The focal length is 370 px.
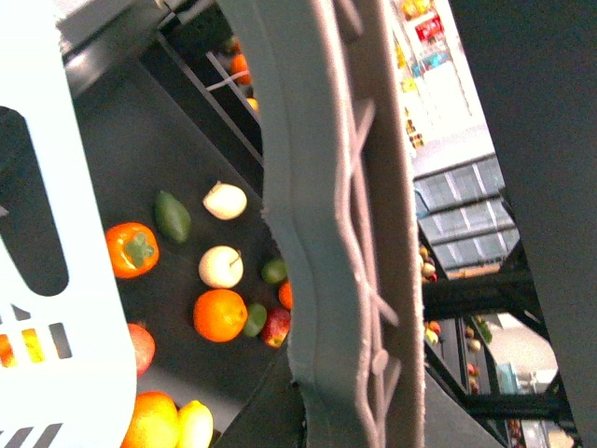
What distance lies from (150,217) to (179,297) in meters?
0.15

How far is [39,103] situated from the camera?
0.595ft

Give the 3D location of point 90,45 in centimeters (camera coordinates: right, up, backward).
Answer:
(-26.9, 23.6, -47.8)

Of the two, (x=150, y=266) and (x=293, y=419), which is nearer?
(x=293, y=419)

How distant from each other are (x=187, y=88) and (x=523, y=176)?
645 mm

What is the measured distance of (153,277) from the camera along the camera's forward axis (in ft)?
2.08

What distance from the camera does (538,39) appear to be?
266 mm

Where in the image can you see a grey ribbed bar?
[345,233]

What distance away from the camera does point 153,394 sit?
0.53 m

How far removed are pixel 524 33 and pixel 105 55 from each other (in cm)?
48.6

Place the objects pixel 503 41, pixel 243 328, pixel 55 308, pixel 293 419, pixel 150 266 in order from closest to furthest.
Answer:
pixel 293 419 → pixel 55 308 → pixel 503 41 → pixel 150 266 → pixel 243 328

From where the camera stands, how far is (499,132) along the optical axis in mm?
335

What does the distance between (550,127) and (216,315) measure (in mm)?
549

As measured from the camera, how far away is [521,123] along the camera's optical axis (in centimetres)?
32.1

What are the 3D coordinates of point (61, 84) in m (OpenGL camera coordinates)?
(-0.119, 0.072, -0.184)

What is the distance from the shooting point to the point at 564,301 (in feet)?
1.61

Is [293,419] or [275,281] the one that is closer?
[293,419]

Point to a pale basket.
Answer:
[55,281]

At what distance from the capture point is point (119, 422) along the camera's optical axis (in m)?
0.21
